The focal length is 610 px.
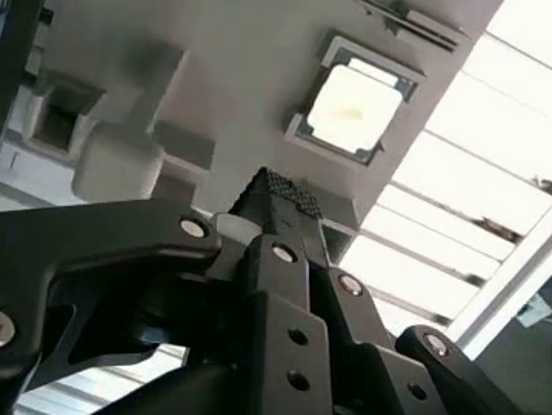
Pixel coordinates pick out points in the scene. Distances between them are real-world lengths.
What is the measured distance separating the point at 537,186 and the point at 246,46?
0.20 meters

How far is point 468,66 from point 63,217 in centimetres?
30.5

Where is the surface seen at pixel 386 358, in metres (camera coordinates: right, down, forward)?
(0.019, 0.026, 0.103)

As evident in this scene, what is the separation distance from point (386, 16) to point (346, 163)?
84 millimetres

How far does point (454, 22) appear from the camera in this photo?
0.34 metres

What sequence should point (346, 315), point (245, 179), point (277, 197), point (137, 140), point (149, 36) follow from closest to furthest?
point (346, 315), point (277, 197), point (137, 140), point (149, 36), point (245, 179)

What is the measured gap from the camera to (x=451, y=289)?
43.2cm

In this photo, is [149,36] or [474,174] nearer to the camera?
[149,36]

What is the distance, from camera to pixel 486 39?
348 millimetres

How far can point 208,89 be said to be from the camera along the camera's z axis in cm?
35.2

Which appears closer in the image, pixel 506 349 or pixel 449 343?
pixel 449 343

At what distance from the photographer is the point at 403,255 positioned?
417 mm

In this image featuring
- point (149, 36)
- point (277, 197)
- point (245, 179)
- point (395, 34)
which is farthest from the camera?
point (245, 179)

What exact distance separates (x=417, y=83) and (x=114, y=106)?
0.566 feet

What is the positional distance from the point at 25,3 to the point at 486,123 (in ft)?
0.88

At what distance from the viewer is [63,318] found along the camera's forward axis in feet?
0.31

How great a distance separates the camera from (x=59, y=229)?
3.73 inches

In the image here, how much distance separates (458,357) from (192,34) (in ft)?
0.86

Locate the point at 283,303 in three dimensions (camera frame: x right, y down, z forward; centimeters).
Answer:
(0.1, 1.6, 10.1)

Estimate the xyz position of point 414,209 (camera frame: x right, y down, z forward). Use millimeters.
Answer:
(89, 2, 400)

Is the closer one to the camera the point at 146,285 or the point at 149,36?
the point at 146,285

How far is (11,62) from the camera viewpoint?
0.33m

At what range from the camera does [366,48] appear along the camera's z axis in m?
0.33
